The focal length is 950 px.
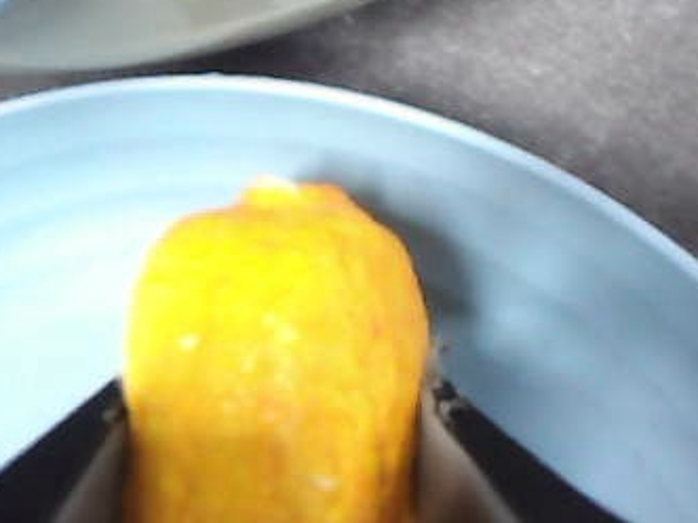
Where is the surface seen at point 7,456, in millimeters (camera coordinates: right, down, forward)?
(-53, 30, 145)

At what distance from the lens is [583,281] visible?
0.439 ft

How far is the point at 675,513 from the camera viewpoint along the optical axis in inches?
5.36

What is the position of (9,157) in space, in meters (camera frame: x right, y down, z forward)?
(-0.050, -0.016, 0.138)

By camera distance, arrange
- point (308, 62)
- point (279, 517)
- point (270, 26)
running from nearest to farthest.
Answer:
point (279, 517) → point (270, 26) → point (308, 62)

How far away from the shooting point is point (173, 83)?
134 millimetres

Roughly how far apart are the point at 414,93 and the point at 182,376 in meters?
0.069

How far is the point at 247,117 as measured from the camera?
5.33 inches

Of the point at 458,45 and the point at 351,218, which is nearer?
the point at 351,218

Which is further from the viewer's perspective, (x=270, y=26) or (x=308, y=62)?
(x=308, y=62)

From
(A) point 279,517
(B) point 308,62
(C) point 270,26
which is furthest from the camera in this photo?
(B) point 308,62

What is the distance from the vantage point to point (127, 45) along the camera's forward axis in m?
0.123

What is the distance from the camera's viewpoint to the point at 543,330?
0.138 m

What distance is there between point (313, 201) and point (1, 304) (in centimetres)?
5.7

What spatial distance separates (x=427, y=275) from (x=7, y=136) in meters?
0.065

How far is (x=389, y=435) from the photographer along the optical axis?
0.114 meters

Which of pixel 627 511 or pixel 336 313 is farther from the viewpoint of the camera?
pixel 627 511

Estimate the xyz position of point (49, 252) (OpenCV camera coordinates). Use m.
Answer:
(-0.047, -0.001, 0.146)

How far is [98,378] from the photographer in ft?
0.478

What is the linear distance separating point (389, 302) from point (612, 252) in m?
0.034

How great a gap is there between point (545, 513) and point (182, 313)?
0.045 meters

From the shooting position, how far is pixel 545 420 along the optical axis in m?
0.140
